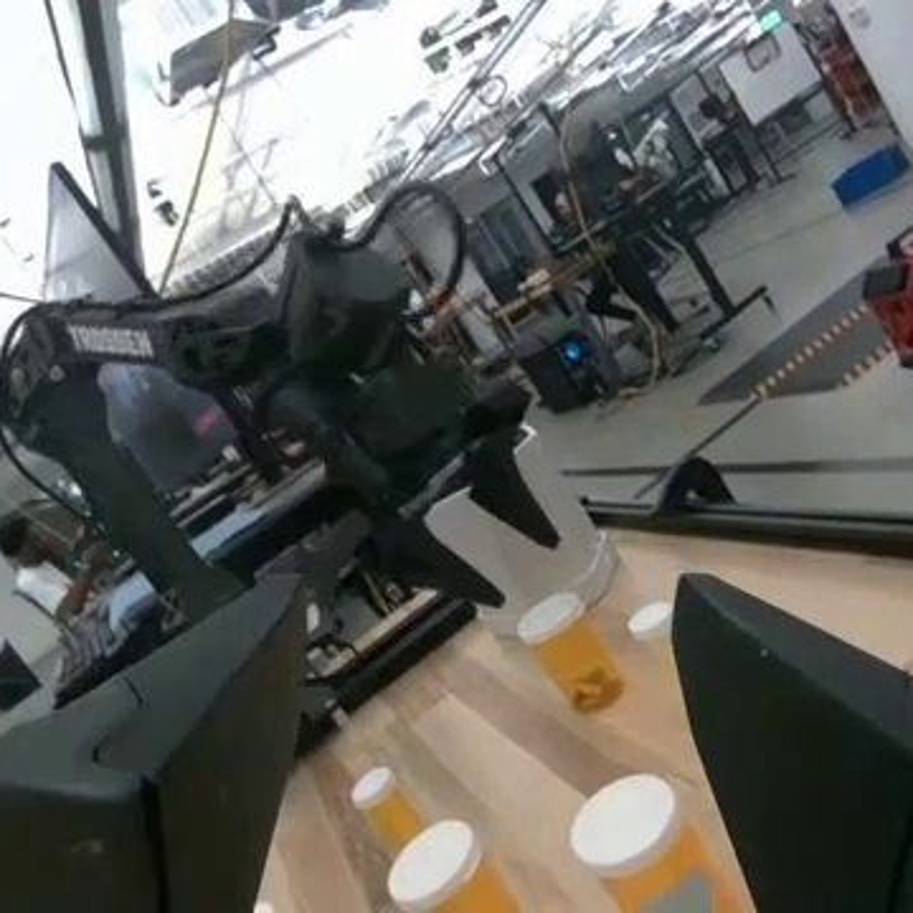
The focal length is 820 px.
1. Which way and how far, horizontally and vertically, to line the fingers up with the white cap located at (630, 822)?
0.075 m right, 0.184 m down.
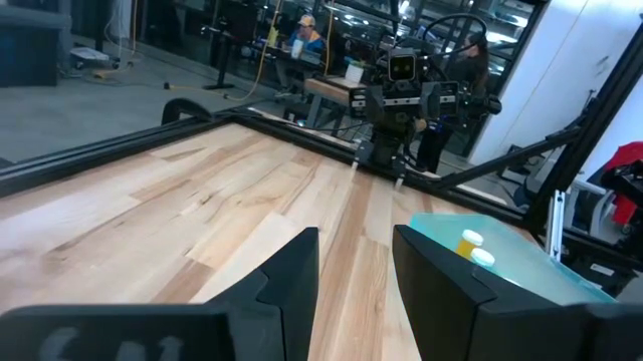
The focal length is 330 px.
2. Which way and how far, horizontally and vertically, to line the fingers up with the white cap located at (485, 256)?
0.188 m right, 0.166 m down.
